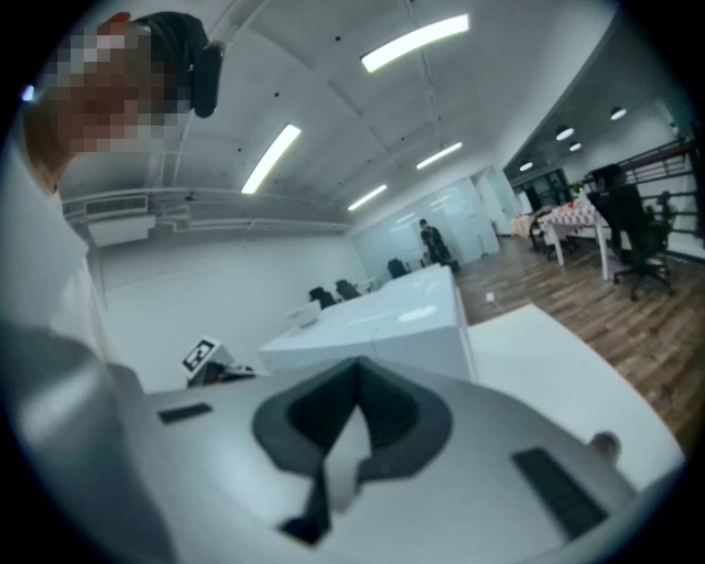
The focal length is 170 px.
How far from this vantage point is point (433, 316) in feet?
0.56

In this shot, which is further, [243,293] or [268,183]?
[268,183]

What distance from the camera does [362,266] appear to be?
20.115 feet

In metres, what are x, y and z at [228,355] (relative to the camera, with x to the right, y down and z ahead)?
(-0.189, 0.115, 0.195)

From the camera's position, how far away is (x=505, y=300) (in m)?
1.73

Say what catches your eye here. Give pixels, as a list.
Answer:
- black headset (190, 61)

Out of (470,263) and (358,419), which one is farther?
(470,263)

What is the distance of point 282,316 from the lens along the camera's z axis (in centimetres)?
324.1

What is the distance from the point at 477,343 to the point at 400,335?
0.43m

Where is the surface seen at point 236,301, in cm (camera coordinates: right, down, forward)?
(-220.0, 43.4, 261.6)

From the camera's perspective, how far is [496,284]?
2237 millimetres

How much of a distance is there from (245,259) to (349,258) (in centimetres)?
344.9

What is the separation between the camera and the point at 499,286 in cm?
211.5

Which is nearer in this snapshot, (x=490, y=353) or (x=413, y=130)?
(x=490, y=353)

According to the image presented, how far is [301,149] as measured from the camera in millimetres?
2772

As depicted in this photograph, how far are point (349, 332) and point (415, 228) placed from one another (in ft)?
17.45

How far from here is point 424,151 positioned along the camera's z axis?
4104 mm

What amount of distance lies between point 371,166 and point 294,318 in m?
4.99
